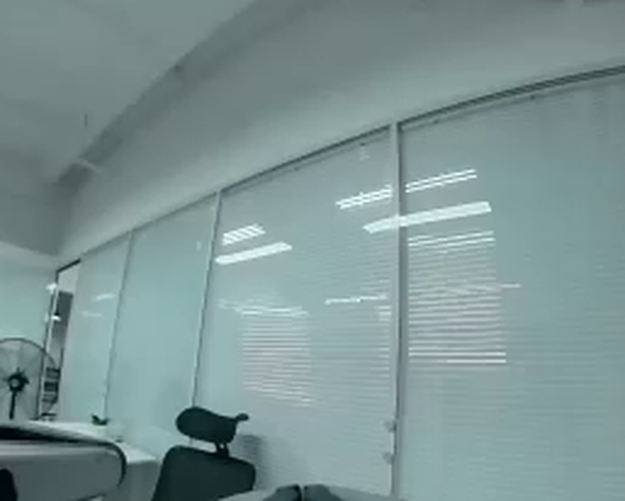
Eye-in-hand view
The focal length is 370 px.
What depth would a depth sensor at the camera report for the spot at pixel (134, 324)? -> 2.47 meters
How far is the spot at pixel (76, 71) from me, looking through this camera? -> 2.58 meters
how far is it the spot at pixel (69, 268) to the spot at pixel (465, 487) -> 4.40 meters
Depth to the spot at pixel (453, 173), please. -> 1.39 meters
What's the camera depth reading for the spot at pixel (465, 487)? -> 0.98 meters
